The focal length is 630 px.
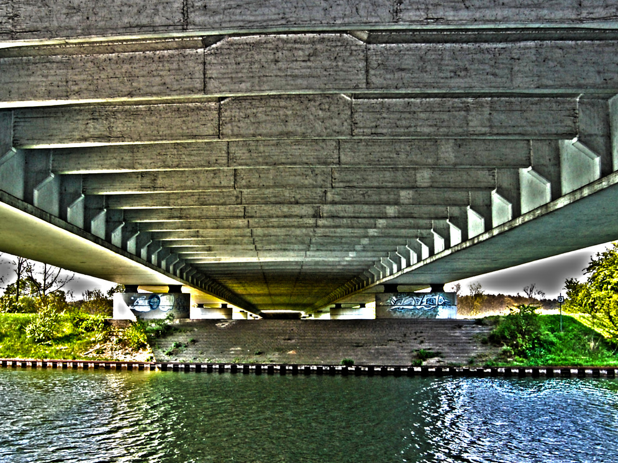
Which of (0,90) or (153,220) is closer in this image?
(0,90)

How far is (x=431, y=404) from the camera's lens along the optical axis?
24.3 metres

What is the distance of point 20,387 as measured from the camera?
91.4 feet

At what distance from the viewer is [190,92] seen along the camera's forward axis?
11.3m

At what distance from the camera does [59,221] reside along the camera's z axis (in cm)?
1899

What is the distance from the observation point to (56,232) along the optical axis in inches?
802

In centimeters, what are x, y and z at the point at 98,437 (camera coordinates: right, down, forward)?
(-589, 577, 1702)

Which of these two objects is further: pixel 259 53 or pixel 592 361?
pixel 592 361

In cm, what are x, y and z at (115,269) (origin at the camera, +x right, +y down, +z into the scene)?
(-1073, 212, 3408)

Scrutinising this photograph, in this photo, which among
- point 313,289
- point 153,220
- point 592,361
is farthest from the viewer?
point 313,289

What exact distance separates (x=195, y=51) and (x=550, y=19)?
19.4ft

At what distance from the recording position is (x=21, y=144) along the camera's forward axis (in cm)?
1472

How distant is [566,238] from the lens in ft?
75.7

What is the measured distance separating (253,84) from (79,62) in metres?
3.41

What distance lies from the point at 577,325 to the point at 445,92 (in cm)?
3687

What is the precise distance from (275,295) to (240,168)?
51.4m

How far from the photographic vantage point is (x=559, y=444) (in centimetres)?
1747

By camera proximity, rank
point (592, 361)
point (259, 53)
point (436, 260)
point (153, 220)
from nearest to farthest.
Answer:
point (259, 53)
point (153, 220)
point (436, 260)
point (592, 361)

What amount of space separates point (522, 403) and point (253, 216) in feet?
41.8

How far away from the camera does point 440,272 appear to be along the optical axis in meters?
38.8

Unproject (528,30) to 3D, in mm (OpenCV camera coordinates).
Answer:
(3722, -3430, 11145)

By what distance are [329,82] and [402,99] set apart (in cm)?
328

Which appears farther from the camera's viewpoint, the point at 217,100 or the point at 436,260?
the point at 436,260
